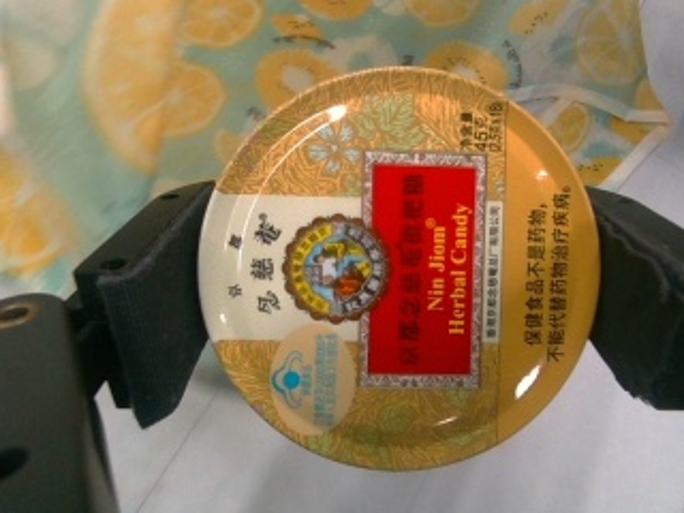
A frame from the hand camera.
The breadth of the candy tin located at x=400, y=266 is about 64 mm.
